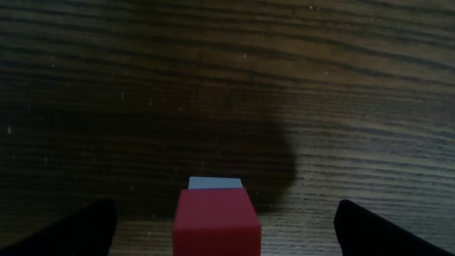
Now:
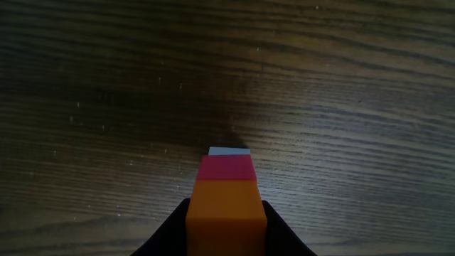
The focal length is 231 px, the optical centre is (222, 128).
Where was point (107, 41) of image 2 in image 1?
[51, 47]
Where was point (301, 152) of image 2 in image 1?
[302, 178]
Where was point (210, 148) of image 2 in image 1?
[190, 178]
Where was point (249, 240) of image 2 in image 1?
moved
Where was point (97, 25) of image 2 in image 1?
[36, 26]
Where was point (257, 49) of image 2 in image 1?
[244, 55]
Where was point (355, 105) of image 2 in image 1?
[359, 119]
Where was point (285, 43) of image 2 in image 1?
[276, 48]
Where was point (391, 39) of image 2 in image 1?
[392, 43]
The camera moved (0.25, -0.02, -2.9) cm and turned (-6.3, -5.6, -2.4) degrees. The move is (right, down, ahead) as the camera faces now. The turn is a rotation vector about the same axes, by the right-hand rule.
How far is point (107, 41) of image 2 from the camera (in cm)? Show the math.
In image 1: (51, 47)
Lens distortion: small
With the camera's turn undone = (51, 47) rotated by (6.3, 5.6, 2.4) degrees = (81, 17)
Disparity in x = 81 - 107 = -26 px
Pixels from centre = 81 - 222 = -141 px
Depth = (focal length * move right - pixels from centre * move ahead) / disparity = (231 * 0.25 - (-141) * (-2.9)) / (-26) = (57.75 - 408.9) / (-26) = -351.15 / (-26) = 13.5 cm
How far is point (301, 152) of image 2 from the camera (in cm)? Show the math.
In image 1: (302, 178)
Lens distortion: small
With the camera's turn undone = (302, 178) rotated by (6.3, 5.6, 2.4) degrees = (325, 157)
Disparity in x = 325 - 301 = 24 px
Pixels from centre = 325 - 222 = 103 px
Depth = (focal length * move right - pixels from centre * move ahead) / disparity = (231 * 0.25 - 103 * (-2.9)) / 24 = (57.75 - (-298.7)) / 24 = 356.45 / 24 = 14.9 cm
